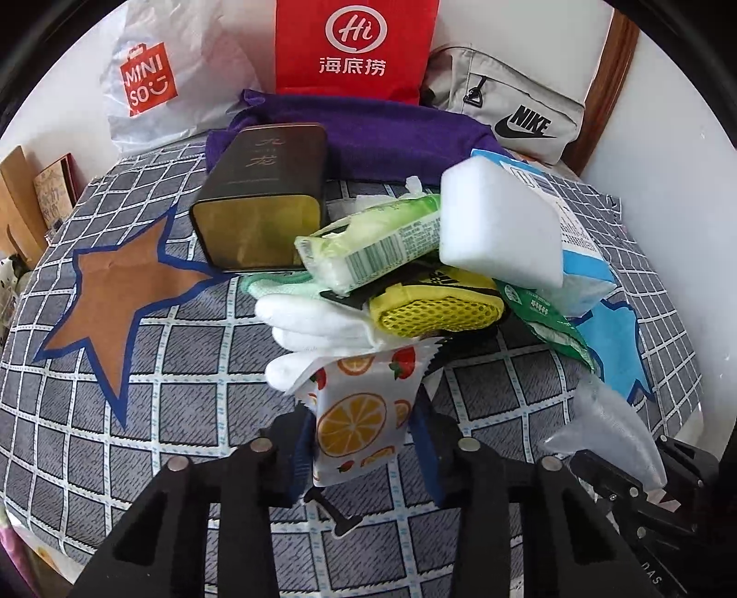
### From the camera's point of view, is the grey waist bag seen at (x=506, y=115) or the tablecloth seen at (x=138, y=414) farther away?
A: the grey waist bag B: the tablecloth
A

### The smooth white sponge block seen at (x=497, y=225) vs the white fabric glove seen at (x=318, y=326): is the first one nearer the camera?
A: Yes B: No
A

### Based on this photo, what's the distance between the folded purple cloth seen at (x=396, y=138) and the green wet-wipe pack seen at (x=372, y=249)?
A: 284 mm B: 437 mm
A

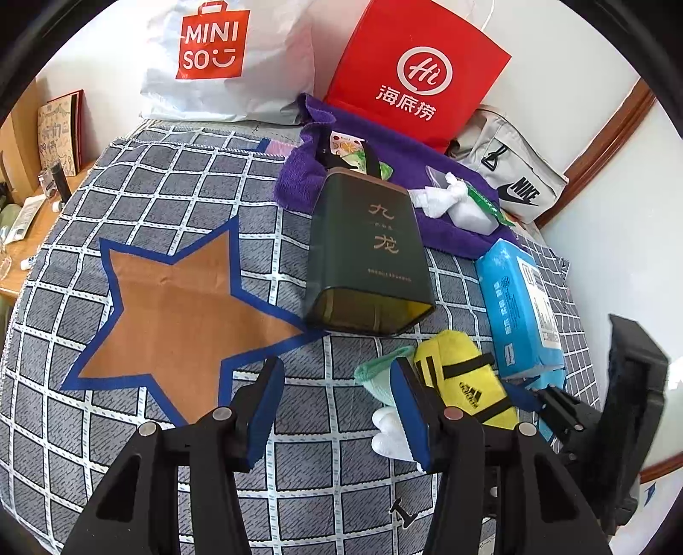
### From the camera's point of view, is pixel (x=185, y=237) or the purple towel seen at (x=444, y=167) farther away?
A: the purple towel seen at (x=444, y=167) B: pixel (x=185, y=237)
A

### Pixel (x=539, y=168) vs pixel (x=145, y=211): is the first one nearer the camera?
A: No B: Yes
A

### Based on this photo, what's the distance between pixel (x=504, y=231) and the purple towel seen at (x=444, y=167)?
A: 152 mm B: 91 mm
A

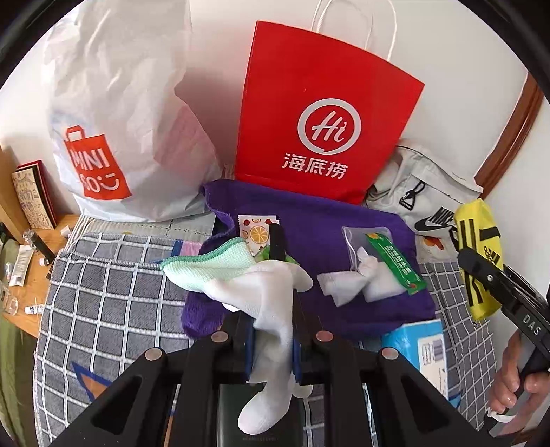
### From the camera's point of view, is the purple cloth seen at (x=316, y=221) or the red paper bag seen at (x=323, y=112) farther away?
A: the purple cloth B: the red paper bag
A

### The white shopping bag seen at (x=112, y=130) vs pixel (x=350, y=329): is the first one nearer the camera?
A: Yes B: No
A

### Based on this photo, what's the distance between the red paper bag seen at (x=323, y=112) and the white shopping bag seen at (x=112, y=130)?
A: 232 mm B: 375 mm
A

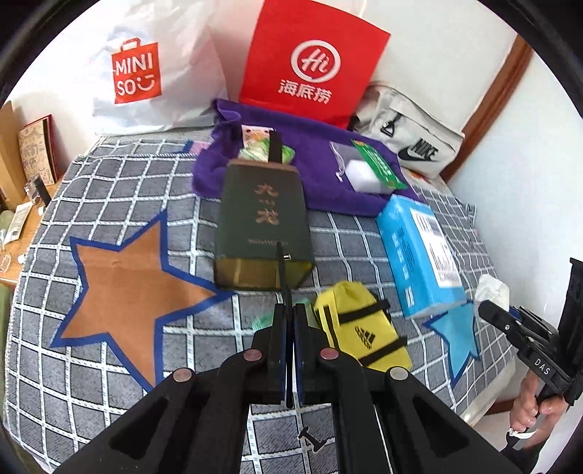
### From the camera's point of view, is the purple towel seen at (x=317, y=160) or pixel (x=409, y=178) farther away?
A: the purple towel seen at (x=317, y=160) B: pixel (x=409, y=178)
B

### Pixel (x=321, y=388) vs the sponge pack seen at (x=368, y=171): is the first one nearer the camera?
A: No B: Yes
B

### Based on this photo, what's the distance between pixel (x=321, y=388) and pixel (x=128, y=181)?
A: 1145 mm B: 597 mm C: 311 mm
C

